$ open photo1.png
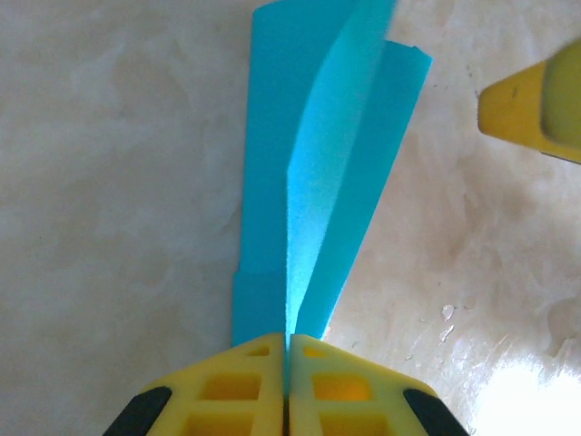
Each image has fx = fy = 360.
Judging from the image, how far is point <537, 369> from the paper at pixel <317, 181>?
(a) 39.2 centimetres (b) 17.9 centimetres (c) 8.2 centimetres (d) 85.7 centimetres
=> b
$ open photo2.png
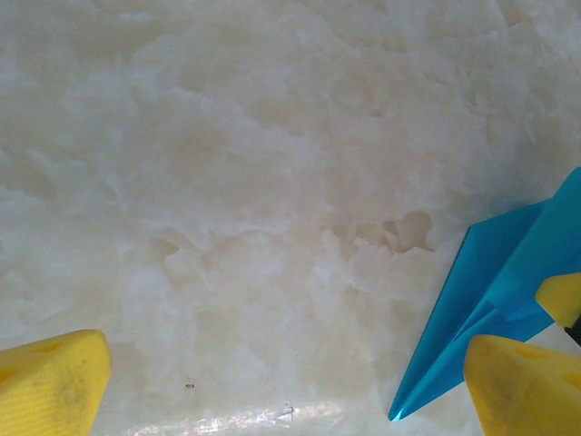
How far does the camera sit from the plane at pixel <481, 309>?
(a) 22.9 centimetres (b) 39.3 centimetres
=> a
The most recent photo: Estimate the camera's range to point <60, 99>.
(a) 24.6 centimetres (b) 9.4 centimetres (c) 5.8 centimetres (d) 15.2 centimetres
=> d
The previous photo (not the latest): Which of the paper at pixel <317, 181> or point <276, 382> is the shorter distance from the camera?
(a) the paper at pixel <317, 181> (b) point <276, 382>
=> b
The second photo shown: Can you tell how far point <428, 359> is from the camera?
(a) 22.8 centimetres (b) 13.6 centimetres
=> a
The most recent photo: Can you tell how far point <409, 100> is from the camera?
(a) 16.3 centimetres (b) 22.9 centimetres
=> b
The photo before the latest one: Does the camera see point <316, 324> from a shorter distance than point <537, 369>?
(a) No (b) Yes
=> b
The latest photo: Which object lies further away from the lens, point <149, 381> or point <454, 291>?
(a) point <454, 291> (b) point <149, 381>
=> a
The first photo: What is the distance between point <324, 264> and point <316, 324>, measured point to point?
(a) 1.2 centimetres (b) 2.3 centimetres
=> b
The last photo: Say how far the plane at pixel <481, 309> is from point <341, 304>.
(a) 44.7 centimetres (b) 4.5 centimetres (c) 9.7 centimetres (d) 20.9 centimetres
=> c
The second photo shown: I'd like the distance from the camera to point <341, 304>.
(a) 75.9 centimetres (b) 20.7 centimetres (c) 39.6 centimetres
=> b
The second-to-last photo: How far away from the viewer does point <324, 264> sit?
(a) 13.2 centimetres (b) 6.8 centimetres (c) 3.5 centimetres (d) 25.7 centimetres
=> a
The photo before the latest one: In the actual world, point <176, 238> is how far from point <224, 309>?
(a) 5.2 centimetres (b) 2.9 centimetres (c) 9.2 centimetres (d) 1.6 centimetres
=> b
